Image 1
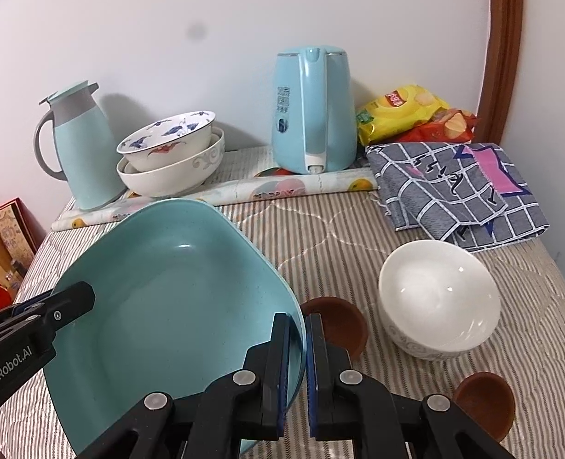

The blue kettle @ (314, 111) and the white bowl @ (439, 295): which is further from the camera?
blue kettle
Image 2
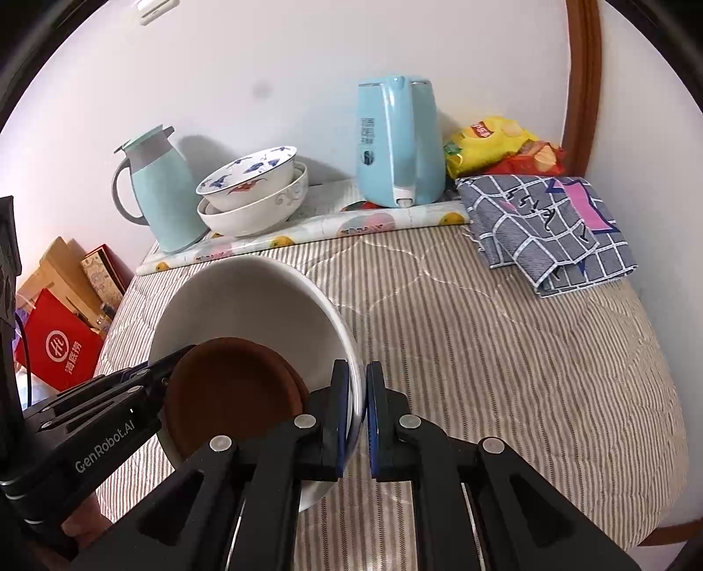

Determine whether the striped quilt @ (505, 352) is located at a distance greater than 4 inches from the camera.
Yep.
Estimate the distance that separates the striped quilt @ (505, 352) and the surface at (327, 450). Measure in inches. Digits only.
9.5
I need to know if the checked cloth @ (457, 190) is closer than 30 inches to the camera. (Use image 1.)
Yep.
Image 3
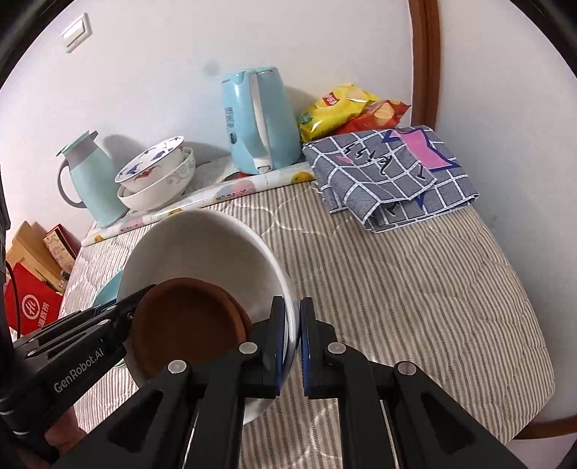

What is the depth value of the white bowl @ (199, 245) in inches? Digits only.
5.4
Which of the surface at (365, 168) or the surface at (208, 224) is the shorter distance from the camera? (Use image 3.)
surface at (208, 224)
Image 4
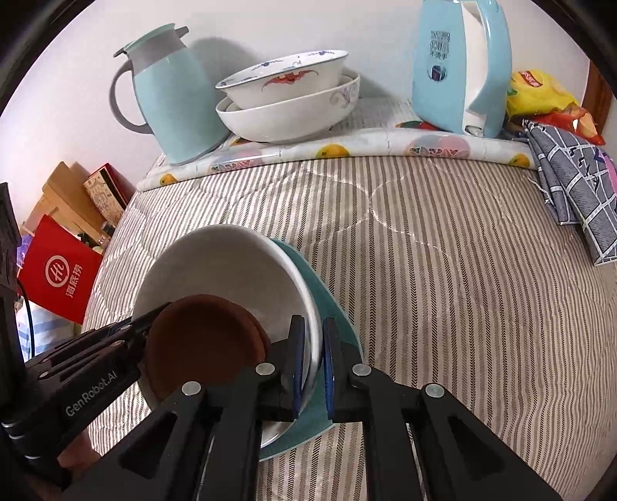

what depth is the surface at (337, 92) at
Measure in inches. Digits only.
8.0
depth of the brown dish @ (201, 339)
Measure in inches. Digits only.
4.9
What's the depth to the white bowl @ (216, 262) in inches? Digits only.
5.7
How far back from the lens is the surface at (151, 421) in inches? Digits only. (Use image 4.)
1.9
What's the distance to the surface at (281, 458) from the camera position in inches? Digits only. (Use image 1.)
7.0
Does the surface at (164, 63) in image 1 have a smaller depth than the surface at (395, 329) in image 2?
Nope.
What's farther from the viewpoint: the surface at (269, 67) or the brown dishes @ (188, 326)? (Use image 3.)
surface at (269, 67)
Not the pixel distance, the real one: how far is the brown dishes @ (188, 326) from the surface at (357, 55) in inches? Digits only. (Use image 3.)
23.7
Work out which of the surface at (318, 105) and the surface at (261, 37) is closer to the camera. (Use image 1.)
surface at (318, 105)
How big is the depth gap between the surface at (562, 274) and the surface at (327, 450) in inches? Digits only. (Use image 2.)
8.4
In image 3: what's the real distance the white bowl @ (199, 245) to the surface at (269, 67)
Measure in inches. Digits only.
14.3
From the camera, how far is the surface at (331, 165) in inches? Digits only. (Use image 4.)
10.0
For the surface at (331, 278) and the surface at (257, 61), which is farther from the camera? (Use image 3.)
surface at (257, 61)
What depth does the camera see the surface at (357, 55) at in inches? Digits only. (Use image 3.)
15.8
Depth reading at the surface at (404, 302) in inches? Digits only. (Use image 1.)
10.1
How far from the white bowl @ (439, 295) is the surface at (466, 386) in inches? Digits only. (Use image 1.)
4.1
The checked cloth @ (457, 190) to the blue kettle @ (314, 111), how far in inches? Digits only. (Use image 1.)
9.1
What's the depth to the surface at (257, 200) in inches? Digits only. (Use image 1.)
16.7
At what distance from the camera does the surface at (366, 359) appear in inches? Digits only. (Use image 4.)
6.1
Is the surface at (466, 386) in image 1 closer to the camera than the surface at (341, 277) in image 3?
Yep.
